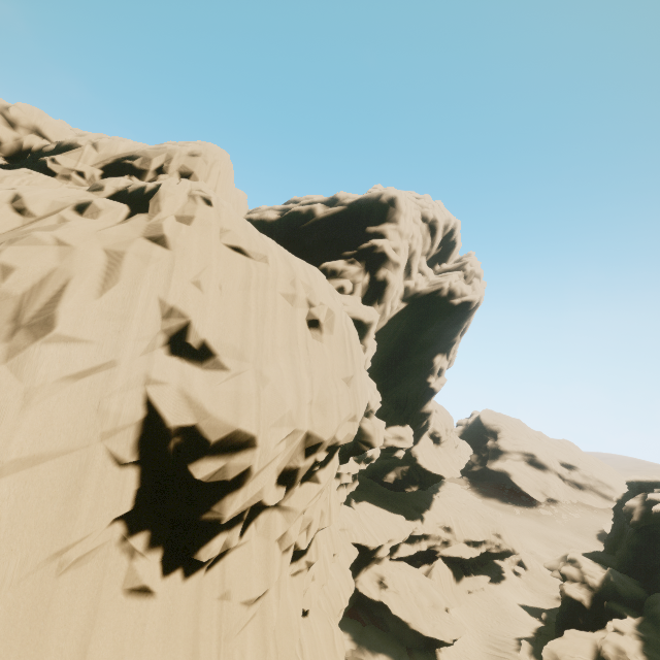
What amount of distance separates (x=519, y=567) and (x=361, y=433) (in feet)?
155

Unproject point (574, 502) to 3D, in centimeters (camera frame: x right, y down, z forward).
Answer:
(5910, 4168, 7962)

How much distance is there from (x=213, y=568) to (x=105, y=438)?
4929mm

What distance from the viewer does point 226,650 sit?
8.88 metres

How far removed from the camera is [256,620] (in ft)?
32.2

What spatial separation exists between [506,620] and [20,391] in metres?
52.0

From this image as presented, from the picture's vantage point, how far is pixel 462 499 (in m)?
55.0

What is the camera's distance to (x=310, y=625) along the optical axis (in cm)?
1536

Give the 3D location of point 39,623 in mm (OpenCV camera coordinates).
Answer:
(-5550, 5609, 6309)

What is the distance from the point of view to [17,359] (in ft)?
21.2

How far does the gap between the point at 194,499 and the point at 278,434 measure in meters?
2.83

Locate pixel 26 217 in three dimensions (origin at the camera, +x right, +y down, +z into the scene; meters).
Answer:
(-10.45, -3.88, 11.35)

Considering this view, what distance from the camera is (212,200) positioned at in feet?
44.9

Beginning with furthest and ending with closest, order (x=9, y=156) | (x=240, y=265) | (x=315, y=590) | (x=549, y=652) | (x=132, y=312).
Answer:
1. (x=549, y=652)
2. (x=9, y=156)
3. (x=315, y=590)
4. (x=240, y=265)
5. (x=132, y=312)

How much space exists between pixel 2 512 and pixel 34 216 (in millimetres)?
9960

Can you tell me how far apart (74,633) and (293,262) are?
514 inches

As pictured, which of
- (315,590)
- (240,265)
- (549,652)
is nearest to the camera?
(240,265)

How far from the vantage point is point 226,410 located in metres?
9.59

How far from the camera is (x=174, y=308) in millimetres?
9648

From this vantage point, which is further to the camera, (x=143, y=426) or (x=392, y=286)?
(x=392, y=286)

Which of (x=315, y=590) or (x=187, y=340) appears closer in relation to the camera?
(x=187, y=340)

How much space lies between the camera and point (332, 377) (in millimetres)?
13625

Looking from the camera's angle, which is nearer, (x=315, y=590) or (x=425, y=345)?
(x=315, y=590)
